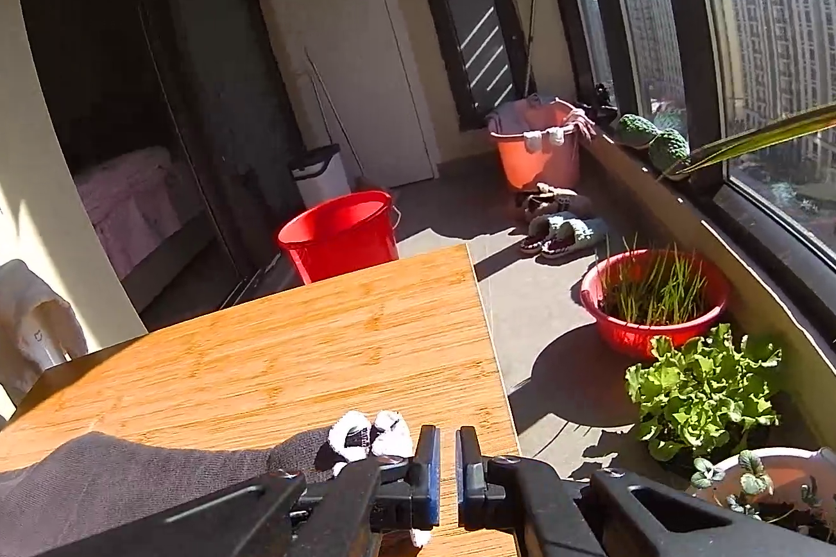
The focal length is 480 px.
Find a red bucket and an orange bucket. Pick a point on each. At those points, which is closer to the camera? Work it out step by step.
Red bucket: pixel (341, 237), depth ≈ 122.8 cm
Orange bucket: pixel (539, 157), depth ≈ 182.9 cm
Compare the depths: 122.8 < 182.9
Closer: red bucket
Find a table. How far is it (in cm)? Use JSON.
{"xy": [312, 337], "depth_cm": 38.2}
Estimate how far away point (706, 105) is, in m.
0.988
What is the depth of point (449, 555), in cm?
19.5
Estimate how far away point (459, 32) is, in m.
2.136
